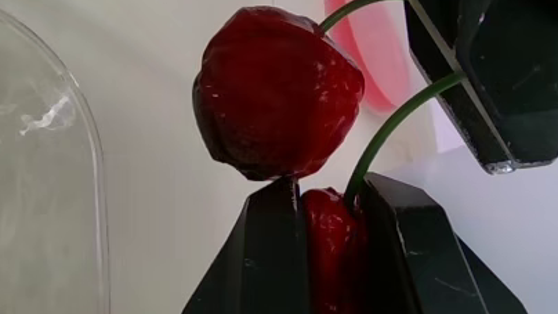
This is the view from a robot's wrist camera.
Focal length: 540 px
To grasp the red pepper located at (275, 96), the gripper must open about 2.8 cm.
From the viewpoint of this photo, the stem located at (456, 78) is 7.8 cm away.
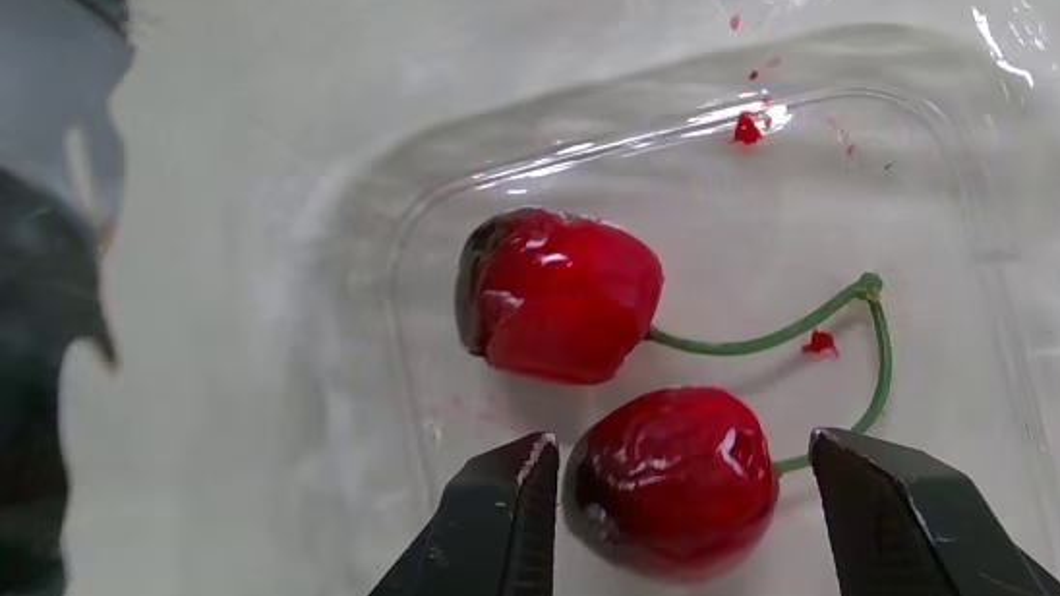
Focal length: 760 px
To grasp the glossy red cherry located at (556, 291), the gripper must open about 3.0 cm.
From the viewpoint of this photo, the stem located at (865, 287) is 12.7 cm away.
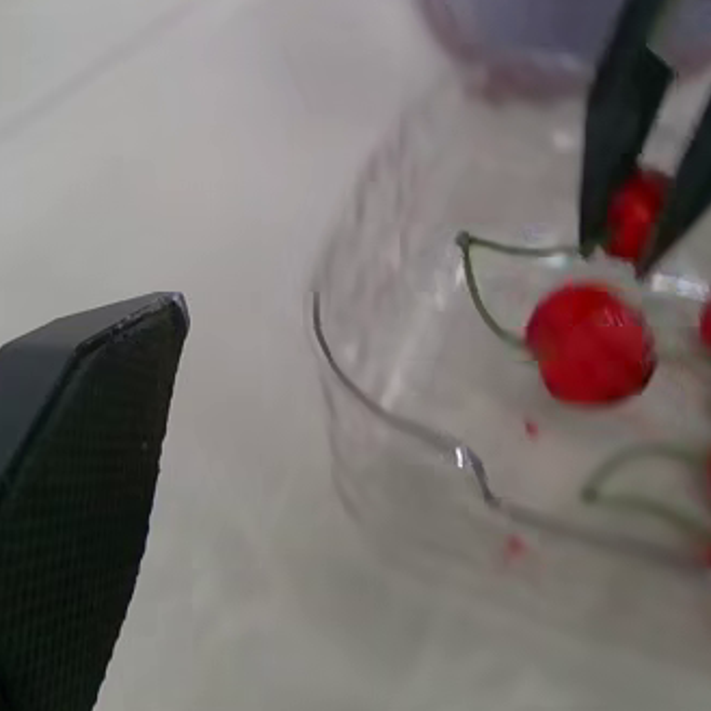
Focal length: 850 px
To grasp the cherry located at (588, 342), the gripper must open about 2.6 cm.
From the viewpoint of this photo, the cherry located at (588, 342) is 19.7 cm away.
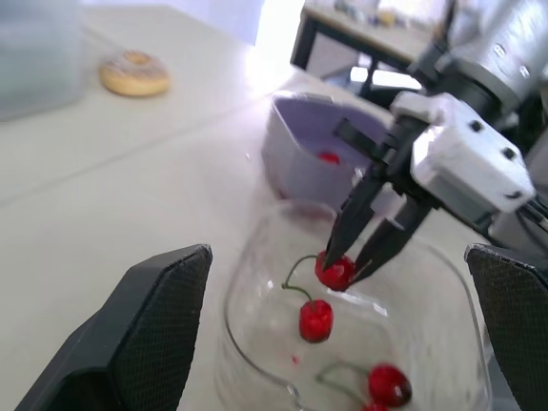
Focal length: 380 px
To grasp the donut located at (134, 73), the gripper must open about 8.3 cm.
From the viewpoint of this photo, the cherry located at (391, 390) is 24.0 cm away.
